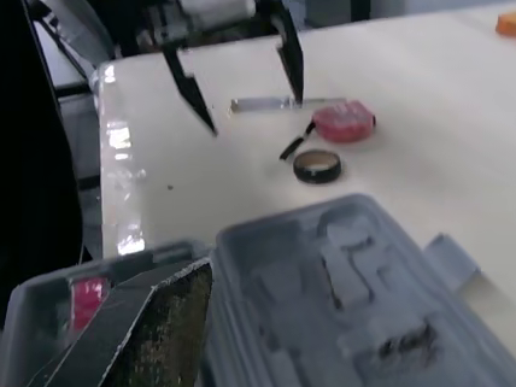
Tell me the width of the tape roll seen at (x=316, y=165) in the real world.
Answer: I'd put it at 4.3cm.
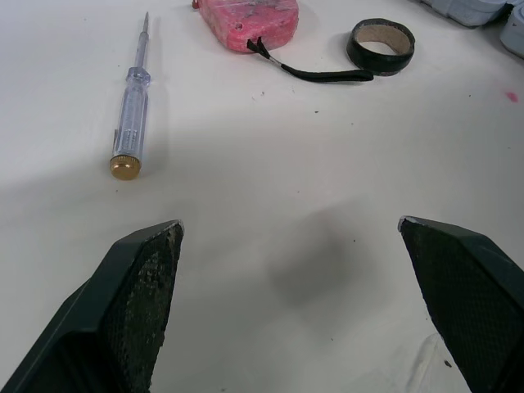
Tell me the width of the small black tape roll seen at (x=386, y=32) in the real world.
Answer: I'd put it at 3.8cm.
